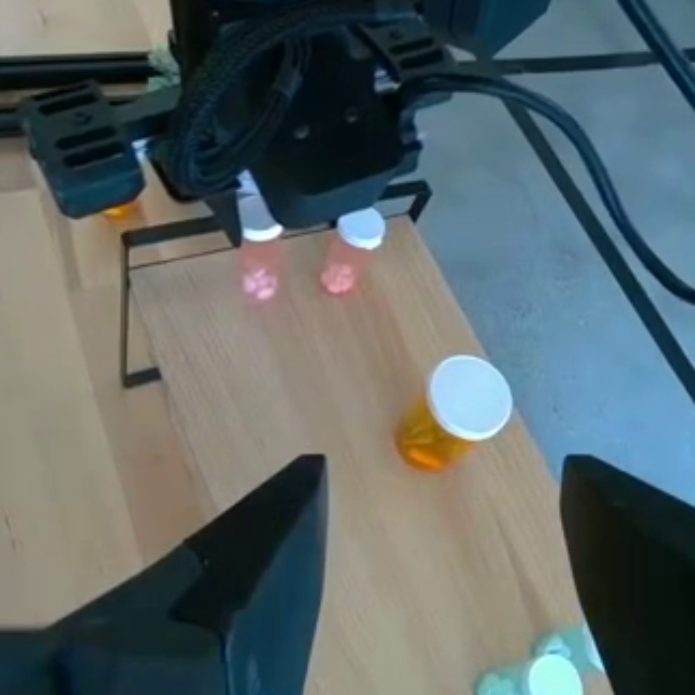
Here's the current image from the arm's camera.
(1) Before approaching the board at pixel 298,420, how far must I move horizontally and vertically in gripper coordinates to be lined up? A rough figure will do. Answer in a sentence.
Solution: The in-plane displacement from the gripper axis to the board at pixel 298,420 amounts to 5 centimetres left and 11 centimetres down.
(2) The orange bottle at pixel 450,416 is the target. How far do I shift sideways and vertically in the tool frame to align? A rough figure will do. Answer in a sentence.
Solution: It's 3 centimetres right and 9 centimetres down in the gripper's frame.
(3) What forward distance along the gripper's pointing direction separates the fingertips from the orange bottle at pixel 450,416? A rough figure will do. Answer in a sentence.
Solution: It's 22 centimetres.
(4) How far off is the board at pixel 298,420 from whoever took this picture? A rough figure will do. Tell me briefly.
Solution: Depth: 39 centimetres.
